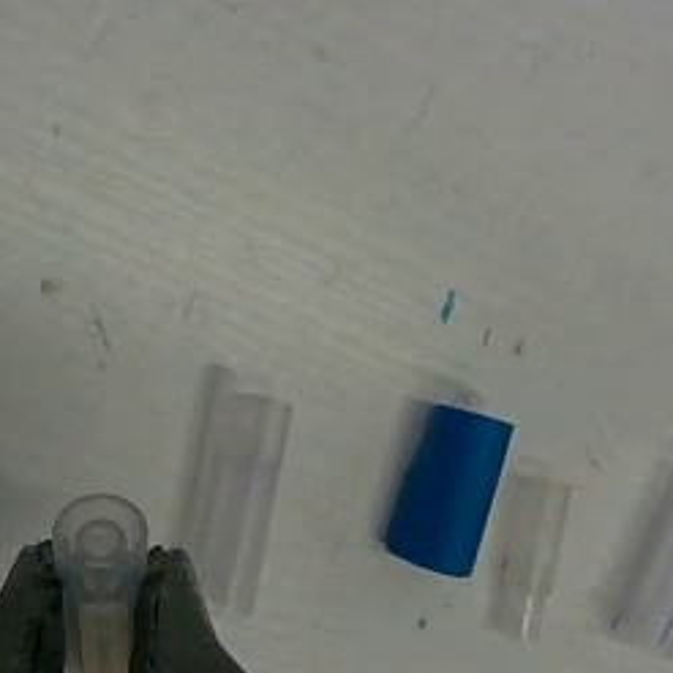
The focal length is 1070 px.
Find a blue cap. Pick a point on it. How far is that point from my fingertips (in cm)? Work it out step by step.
Where the fingertips would meet: pixel (129, 573), depth ≈ 14.8 cm
Blue cap: pixel (434, 532), depth ≈ 20.0 cm
Ahead = object depth − fingertip depth = 20.0 − 14.8 = 5.2 cm
Right of the fingertips ≈ 5.4 cm
Down from the fingertips ≈ 0.1 cm
Distance = √(ahead² + right² + down²) = √(5.2² + 5.4² + 0.1²) = 7.5 cm
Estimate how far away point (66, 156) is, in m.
0.18
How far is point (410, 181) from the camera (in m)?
0.20
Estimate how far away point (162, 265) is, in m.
0.19
